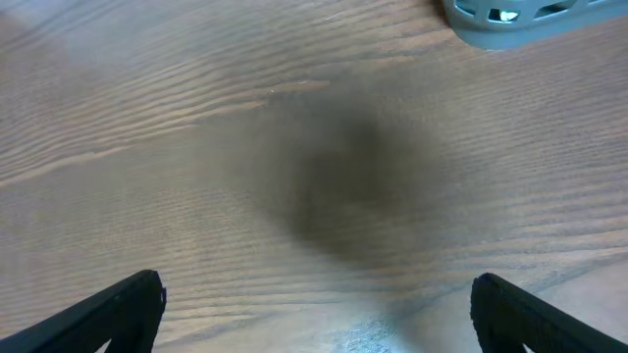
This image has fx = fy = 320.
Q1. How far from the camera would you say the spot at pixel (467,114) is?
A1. Around 250 millimetres.

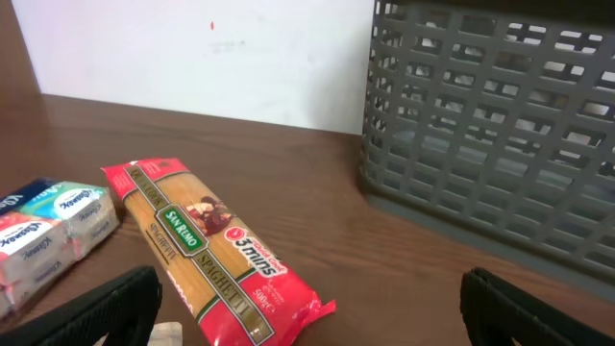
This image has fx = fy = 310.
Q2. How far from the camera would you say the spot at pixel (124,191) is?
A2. Around 357 millimetres.

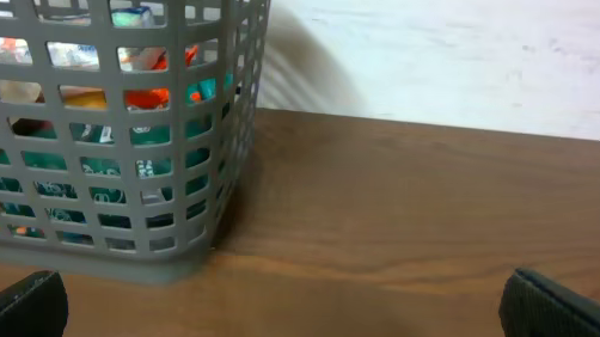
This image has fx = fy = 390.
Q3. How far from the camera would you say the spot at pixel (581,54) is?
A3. Around 554 millimetres.

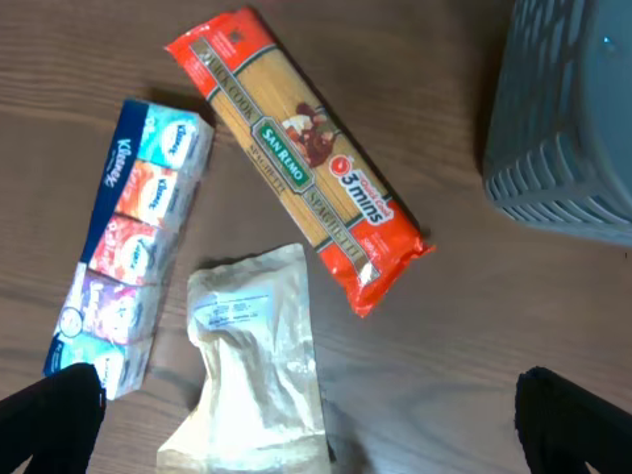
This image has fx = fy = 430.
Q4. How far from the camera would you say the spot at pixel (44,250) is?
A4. Around 443 millimetres.

